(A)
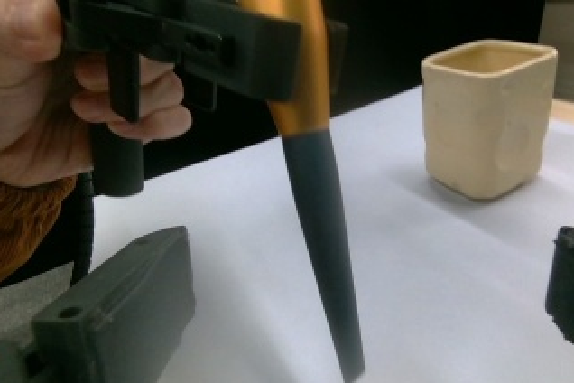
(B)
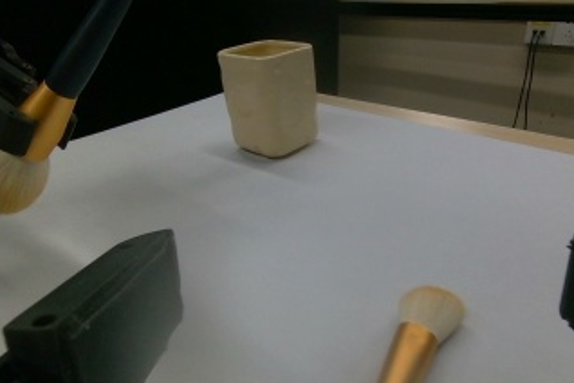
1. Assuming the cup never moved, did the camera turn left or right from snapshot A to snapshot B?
right
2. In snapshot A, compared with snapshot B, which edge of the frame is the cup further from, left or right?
left
